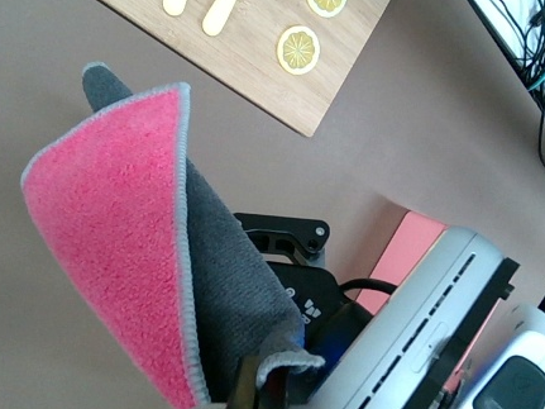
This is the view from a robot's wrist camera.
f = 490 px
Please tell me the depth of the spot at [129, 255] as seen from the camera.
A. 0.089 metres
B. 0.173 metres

B.

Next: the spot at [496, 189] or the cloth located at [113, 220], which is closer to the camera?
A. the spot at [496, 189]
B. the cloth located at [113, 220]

B.

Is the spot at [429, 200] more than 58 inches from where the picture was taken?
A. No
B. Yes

A.

